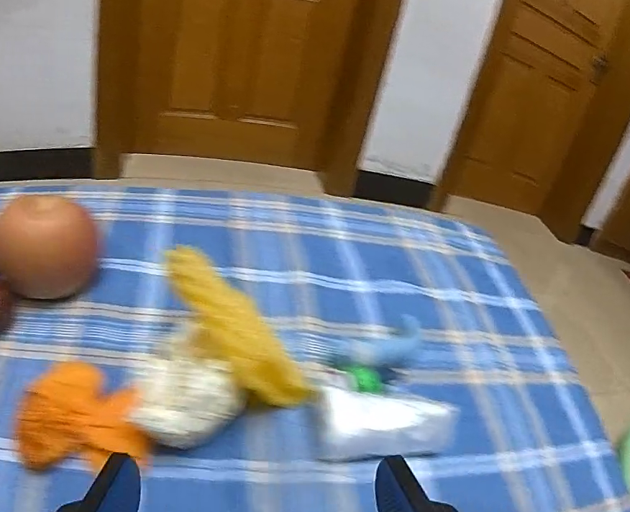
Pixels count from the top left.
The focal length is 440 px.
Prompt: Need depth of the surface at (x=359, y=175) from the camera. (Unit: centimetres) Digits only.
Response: 170.3

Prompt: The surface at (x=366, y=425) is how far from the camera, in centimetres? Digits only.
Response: 20.2

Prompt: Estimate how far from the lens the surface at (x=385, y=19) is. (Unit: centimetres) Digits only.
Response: 134.7

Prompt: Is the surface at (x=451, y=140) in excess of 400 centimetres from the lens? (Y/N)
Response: N

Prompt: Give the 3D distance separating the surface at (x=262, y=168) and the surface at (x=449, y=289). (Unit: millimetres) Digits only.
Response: 1512

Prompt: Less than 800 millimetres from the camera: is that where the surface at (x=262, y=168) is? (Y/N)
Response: N

